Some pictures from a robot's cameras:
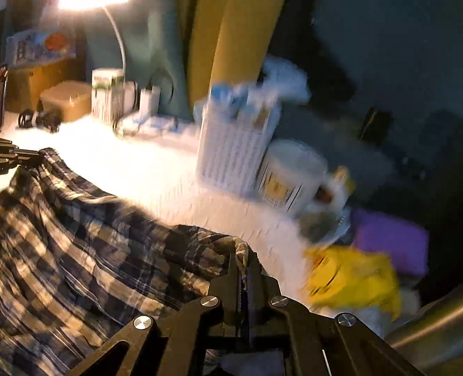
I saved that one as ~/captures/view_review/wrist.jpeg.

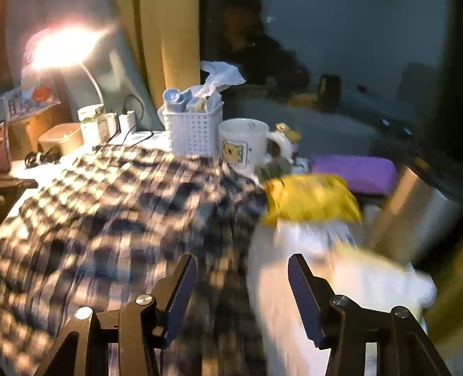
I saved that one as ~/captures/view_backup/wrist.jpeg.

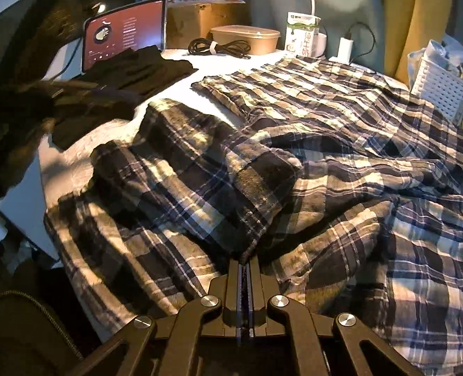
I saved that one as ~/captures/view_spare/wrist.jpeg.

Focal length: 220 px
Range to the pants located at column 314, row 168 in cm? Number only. 14.5
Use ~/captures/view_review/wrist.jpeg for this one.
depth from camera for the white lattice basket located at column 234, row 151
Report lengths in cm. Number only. 30.0
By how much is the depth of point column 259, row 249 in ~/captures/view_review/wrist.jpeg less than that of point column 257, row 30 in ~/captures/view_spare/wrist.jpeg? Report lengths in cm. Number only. 14.9
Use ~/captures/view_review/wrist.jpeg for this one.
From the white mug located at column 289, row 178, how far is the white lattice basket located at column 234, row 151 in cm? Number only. 8.6
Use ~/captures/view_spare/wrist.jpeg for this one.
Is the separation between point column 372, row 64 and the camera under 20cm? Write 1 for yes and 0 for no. 0
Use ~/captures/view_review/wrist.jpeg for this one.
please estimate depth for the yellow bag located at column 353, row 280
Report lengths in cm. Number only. 18.8
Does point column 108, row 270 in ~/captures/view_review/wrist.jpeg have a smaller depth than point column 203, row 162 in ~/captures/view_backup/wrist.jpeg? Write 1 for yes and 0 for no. 1
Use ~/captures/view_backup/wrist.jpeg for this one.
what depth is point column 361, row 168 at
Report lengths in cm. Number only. 37.5
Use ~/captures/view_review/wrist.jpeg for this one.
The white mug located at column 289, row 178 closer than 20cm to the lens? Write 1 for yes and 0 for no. 0
